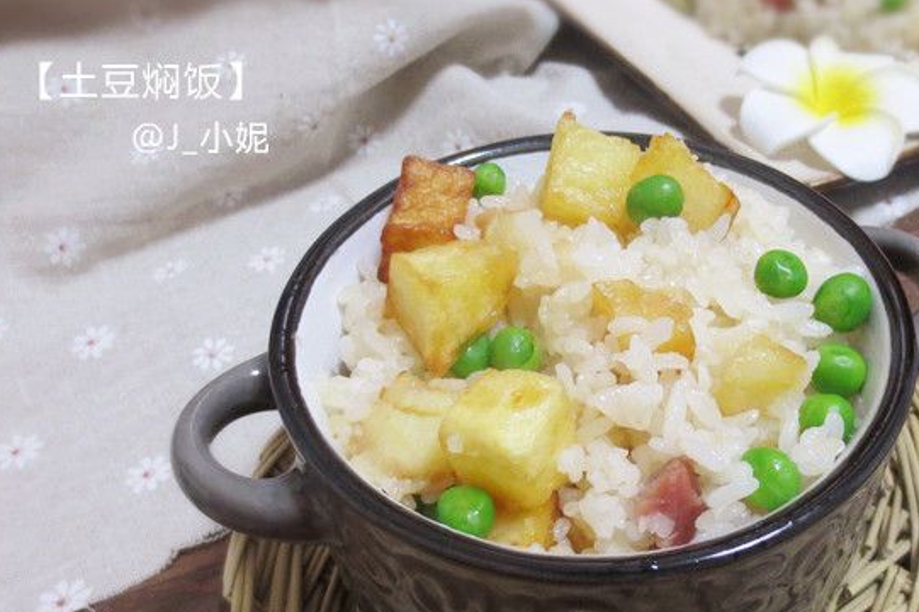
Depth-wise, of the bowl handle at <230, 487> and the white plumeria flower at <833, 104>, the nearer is the bowl handle.
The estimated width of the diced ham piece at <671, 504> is thirteen millimetres.
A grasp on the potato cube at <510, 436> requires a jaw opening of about nineteen millimetres.
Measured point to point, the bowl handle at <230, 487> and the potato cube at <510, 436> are forty-one millimetres apart.
